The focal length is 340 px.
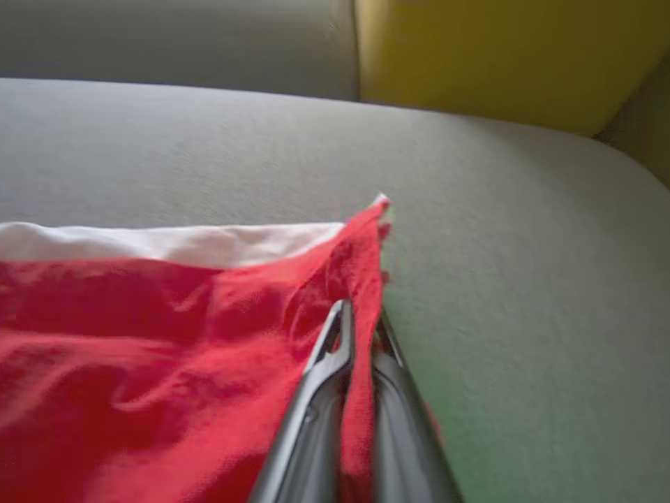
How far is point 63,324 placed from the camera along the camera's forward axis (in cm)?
15.2

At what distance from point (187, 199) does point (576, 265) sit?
0.801ft

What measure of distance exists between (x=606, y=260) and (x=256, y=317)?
0.695ft

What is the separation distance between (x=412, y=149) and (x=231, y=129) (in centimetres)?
13.5

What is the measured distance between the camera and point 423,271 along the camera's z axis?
19.2 centimetres

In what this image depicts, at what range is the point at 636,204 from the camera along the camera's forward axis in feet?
0.781

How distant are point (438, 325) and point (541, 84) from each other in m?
0.327

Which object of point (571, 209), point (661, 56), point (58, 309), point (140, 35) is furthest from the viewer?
point (140, 35)

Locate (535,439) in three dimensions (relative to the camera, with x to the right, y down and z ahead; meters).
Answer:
(0.091, 0.085, 0.143)

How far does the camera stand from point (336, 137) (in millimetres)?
266

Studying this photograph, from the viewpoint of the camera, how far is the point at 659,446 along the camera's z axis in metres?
0.142

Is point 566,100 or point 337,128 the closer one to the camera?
point 337,128

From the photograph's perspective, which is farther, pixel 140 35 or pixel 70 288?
pixel 140 35

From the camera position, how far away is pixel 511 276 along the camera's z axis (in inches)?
7.60

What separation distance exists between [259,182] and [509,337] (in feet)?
0.582

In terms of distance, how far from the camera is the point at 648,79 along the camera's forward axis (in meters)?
0.342

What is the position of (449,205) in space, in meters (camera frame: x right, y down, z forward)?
(0.076, -0.030, 0.226)

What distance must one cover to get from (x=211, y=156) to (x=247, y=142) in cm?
2.7

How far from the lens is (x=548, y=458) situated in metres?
0.139

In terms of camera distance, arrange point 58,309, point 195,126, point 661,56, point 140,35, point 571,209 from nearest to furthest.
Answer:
point 58,309
point 571,209
point 195,126
point 661,56
point 140,35

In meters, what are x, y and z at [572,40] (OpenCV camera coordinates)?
(0.227, -0.201, 0.325)

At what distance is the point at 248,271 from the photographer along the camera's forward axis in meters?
0.169
